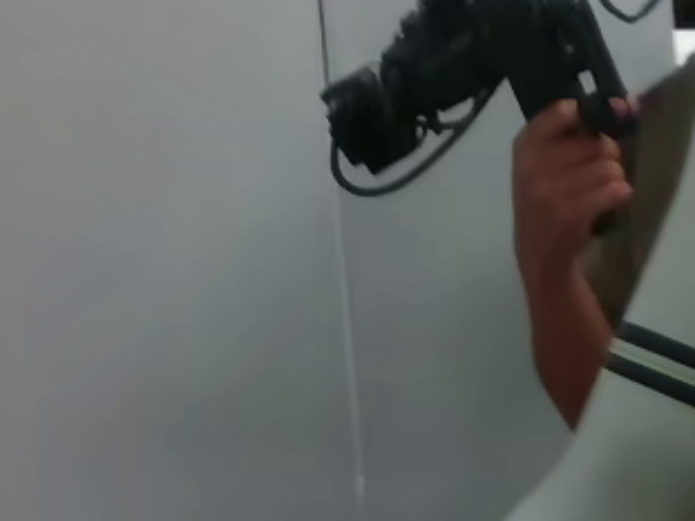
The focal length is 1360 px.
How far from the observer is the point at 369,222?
146.8 cm

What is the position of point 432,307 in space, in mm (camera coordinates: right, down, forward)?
(91, 50, 1454)

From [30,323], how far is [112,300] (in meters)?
0.09

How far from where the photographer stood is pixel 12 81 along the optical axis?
147.0 cm

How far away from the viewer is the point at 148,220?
4.765 feet

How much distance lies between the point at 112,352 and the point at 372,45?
432 mm

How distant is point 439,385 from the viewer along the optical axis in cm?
143.7

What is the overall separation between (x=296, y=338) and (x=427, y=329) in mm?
141

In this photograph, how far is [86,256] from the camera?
4.723ft

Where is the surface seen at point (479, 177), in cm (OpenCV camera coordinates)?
(14.3, -9.0, 148.6)

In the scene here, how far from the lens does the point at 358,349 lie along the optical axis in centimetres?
143.9

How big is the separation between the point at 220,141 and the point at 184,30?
12.6cm

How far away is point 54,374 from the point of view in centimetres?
141.2

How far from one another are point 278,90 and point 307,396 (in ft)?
1.09

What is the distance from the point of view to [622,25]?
58.49 inches

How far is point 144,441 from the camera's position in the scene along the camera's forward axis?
140.5cm

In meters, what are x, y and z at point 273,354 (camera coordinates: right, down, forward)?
(-0.078, 0.099, 1.433)

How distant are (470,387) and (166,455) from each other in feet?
1.07
